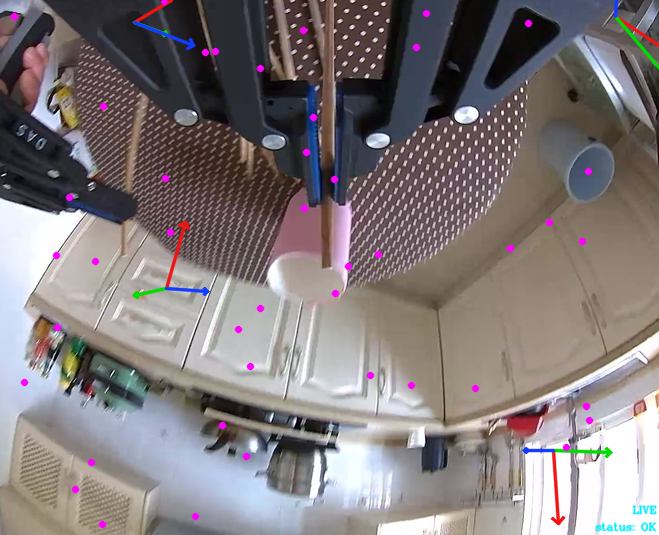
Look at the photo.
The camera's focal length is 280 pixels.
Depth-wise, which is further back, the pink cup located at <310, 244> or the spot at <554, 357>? the spot at <554, 357>
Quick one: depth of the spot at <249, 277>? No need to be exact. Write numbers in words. forty-seven centimetres
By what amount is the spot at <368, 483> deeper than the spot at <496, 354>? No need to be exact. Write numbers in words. thirty-two centimetres
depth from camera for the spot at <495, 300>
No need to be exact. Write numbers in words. one hundred seventeen centimetres
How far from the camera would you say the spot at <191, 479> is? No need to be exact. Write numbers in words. one hundred three centimetres
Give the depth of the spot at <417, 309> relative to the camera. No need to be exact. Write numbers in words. one hundred fifty-five centimetres
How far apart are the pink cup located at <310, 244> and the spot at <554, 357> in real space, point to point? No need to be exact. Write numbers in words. one hundred four centimetres
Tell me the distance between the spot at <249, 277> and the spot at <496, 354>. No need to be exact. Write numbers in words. one hundred eleven centimetres
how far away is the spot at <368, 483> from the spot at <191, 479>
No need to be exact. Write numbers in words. one hundred four centimetres
